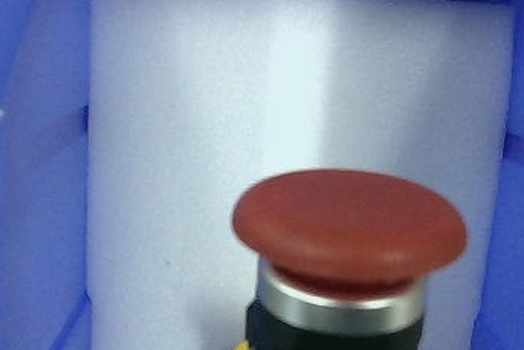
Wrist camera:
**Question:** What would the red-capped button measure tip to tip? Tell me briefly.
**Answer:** The physical length of the red-capped button comes to roughly 4.6 centimeters.

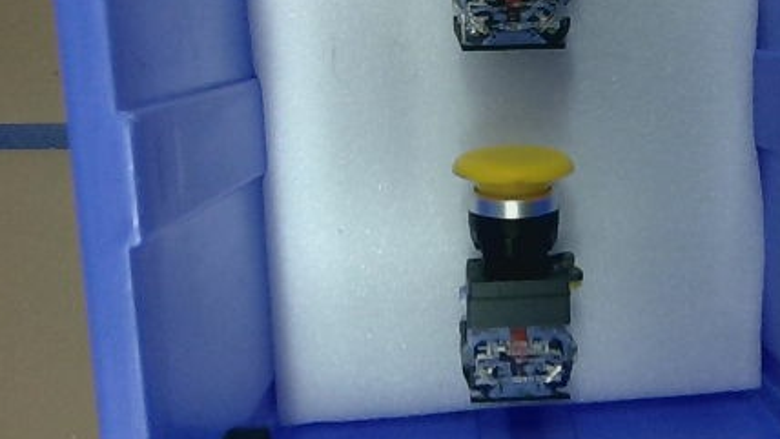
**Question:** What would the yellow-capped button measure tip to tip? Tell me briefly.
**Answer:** The physical length of the yellow-capped button comes to roughly 3.5 centimeters.

